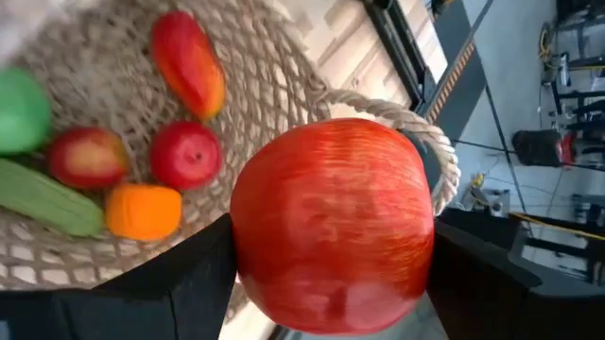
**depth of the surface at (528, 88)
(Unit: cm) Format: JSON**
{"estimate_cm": 371.3}

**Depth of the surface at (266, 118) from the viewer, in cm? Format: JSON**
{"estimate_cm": 37.8}

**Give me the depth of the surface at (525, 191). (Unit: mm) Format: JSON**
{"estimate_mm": 3701}

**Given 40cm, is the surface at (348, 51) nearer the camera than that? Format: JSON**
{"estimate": false}

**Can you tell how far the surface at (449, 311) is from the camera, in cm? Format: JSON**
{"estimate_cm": 8.3}

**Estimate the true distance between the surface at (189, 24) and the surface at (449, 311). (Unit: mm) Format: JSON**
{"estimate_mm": 349}

